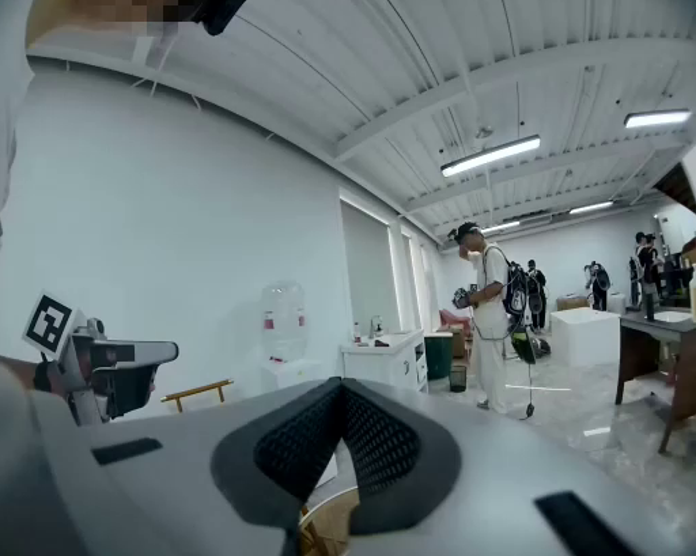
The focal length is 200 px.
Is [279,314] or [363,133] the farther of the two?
[363,133]

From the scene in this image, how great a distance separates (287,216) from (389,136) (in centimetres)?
153.1

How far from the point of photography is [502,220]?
4.335m

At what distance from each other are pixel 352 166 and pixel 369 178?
0.390 metres

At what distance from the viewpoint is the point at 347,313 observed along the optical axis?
2103mm

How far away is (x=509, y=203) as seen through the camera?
3779mm

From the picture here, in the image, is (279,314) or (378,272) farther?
(378,272)

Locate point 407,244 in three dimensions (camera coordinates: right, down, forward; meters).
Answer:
(1.302, -0.749, 4.415)

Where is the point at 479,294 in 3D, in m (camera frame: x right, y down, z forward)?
(1.016, 0.124, 1.446)

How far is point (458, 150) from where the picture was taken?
2302 mm

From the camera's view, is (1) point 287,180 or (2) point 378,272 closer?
(1) point 287,180

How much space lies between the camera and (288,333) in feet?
3.806

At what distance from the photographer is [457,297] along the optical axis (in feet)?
5.248

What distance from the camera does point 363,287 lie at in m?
2.747

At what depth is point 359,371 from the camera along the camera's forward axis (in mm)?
1783

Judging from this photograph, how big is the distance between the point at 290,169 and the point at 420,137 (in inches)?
61.89

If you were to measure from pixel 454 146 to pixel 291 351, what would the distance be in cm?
295.0
